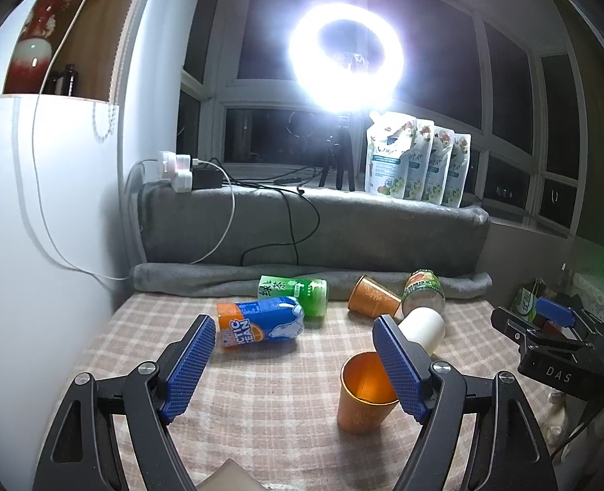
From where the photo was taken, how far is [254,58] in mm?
929

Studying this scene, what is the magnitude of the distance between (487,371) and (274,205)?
1.588 feet

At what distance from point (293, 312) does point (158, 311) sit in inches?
9.84

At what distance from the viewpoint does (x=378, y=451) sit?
0.618 ft

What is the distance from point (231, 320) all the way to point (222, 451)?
0.568ft

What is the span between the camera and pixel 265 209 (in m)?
0.45

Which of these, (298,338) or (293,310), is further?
(298,338)

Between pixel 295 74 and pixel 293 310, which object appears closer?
pixel 293 310

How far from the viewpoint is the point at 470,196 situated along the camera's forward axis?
1280mm

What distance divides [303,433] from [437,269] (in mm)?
479

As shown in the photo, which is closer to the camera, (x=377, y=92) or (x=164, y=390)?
(x=164, y=390)

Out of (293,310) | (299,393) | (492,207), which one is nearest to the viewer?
(299,393)

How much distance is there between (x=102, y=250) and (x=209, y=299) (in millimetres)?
246

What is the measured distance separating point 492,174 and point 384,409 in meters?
1.71

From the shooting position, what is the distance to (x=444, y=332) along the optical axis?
0.32 meters

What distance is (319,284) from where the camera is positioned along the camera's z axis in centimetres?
40.9

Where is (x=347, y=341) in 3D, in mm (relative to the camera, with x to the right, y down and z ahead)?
(74, 153, 371)

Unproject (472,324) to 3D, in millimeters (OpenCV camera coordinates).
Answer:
(358, 161, 407)

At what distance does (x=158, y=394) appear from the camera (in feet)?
0.20

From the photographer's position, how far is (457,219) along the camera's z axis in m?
0.49

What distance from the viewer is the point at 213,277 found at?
1.455 ft

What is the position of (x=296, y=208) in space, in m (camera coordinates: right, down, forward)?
(-0.011, -0.069, 0.456)

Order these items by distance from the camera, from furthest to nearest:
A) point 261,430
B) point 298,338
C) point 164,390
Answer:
point 298,338
point 261,430
point 164,390
